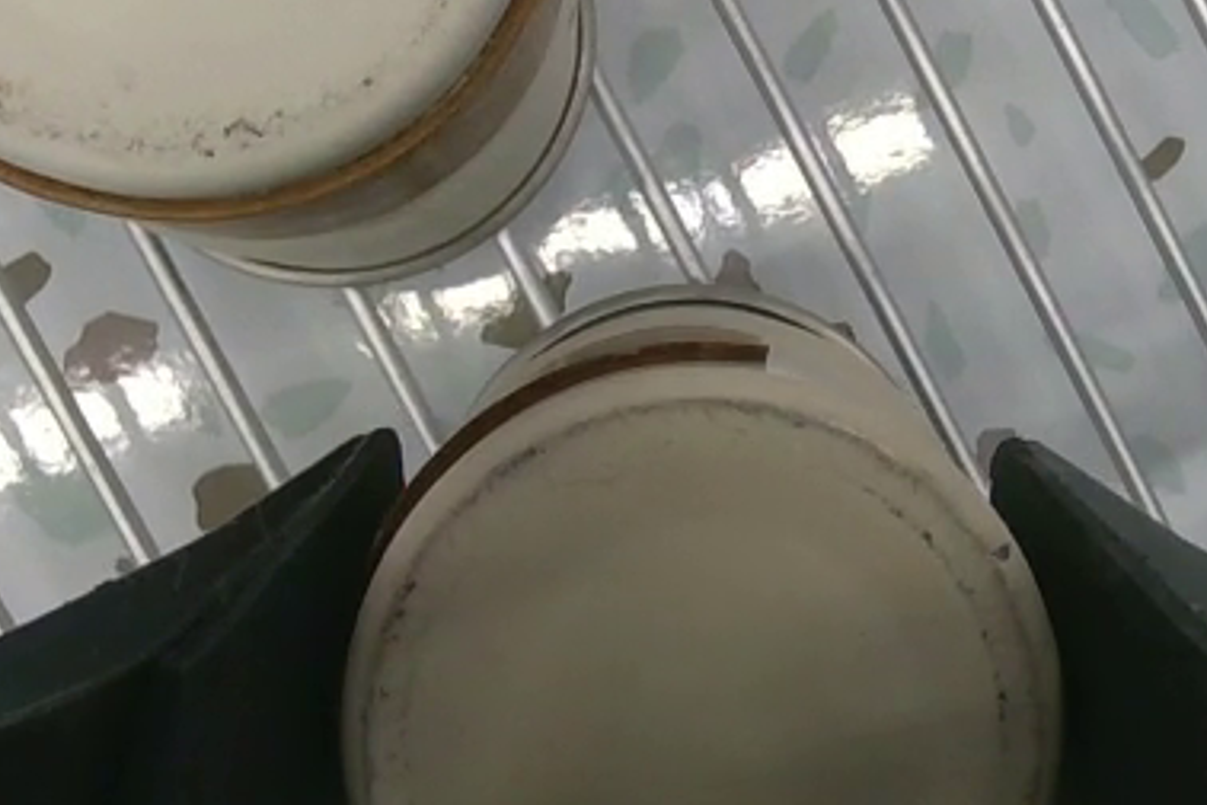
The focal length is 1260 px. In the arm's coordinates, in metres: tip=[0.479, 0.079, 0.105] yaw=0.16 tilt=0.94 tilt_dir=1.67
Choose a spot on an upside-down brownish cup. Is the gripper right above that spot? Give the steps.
Upside-down brownish cup: pixel (707, 781)
Spot straight below the gripper: (703, 474)
Offset right in the image ≈ -0.003 m
Offset up in the image ≈ -0.023 m
Image right, in the arm's axes = (cos(yaw), sin(yaw)) = (cos(0.16), sin(0.16)) = (0.987, 0.159)
Image up, in the arm's axes = (-sin(yaw), cos(yaw)) = (-0.159, 0.987)
Move = offset right × image right + offset up × image up = -0.003 × (0.987, 0.159) + (-0.023) × (-0.159, 0.987) = (0.001, -0.023) m
Target = tip + move = (0.479, 0.079) + (0.001, -0.023) = (0.480, 0.056) m
Length of the move = √(0.001² + (-0.023)²) = 0.023 m
Lined up (within 0.02 m)? 0.023 ≥ 0.02, so no
